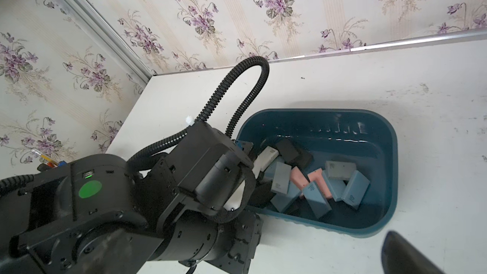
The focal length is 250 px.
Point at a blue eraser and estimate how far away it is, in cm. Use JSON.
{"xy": [357, 186], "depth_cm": 35.7}
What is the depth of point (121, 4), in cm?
68.2
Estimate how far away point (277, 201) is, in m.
0.39
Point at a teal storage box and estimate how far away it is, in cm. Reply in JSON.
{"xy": [342, 135], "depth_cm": 41.4}
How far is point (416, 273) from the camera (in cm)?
7.4
